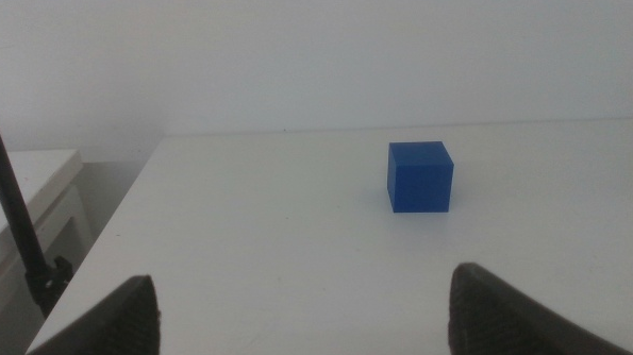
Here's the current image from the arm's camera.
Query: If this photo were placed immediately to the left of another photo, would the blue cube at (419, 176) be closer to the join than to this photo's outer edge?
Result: yes
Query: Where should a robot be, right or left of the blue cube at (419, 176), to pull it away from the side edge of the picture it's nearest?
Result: left
